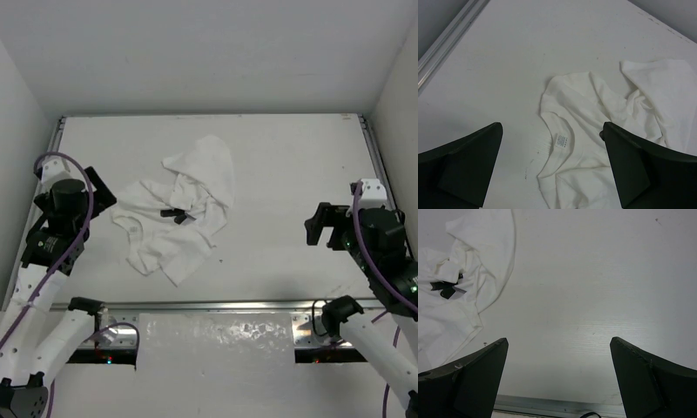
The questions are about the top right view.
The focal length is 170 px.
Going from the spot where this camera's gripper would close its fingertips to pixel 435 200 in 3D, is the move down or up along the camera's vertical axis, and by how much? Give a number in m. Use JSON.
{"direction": "down", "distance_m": 0.024}

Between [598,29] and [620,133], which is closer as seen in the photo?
[620,133]

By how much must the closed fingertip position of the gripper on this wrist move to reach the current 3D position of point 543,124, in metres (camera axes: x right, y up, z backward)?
(-0.028, -0.022, -0.229)

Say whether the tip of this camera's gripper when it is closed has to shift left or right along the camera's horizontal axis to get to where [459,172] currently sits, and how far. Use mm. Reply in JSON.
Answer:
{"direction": "left", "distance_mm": 45}

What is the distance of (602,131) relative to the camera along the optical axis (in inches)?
15.67

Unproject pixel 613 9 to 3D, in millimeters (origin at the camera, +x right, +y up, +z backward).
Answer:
(163, 293, -506)

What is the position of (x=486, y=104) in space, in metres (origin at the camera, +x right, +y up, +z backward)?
(-0.154, 0.004, -0.360)

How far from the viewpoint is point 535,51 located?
1.359 feet

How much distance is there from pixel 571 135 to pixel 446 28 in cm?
38.5

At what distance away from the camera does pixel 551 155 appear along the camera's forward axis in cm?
36.6

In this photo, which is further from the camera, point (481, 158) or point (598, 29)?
point (598, 29)

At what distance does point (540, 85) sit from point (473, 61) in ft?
0.511

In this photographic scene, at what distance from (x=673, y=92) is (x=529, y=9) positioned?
461mm

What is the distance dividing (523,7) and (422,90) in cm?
30.4

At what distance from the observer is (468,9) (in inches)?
16.22

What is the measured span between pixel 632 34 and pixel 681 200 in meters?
0.536

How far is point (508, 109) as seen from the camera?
36.9 centimetres

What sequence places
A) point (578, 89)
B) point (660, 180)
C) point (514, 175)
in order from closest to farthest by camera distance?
1. point (660, 180)
2. point (514, 175)
3. point (578, 89)

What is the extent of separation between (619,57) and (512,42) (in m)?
0.285

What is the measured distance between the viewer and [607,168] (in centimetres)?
37.3

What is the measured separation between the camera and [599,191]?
0.373 meters

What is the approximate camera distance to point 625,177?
4.05 inches

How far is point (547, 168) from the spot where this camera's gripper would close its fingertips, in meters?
0.239

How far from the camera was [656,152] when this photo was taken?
0.077 m

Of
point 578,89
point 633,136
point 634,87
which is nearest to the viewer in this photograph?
point 633,136

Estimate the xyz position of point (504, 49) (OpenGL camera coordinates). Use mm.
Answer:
(-126, 136, -398)

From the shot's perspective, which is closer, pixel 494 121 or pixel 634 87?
pixel 494 121
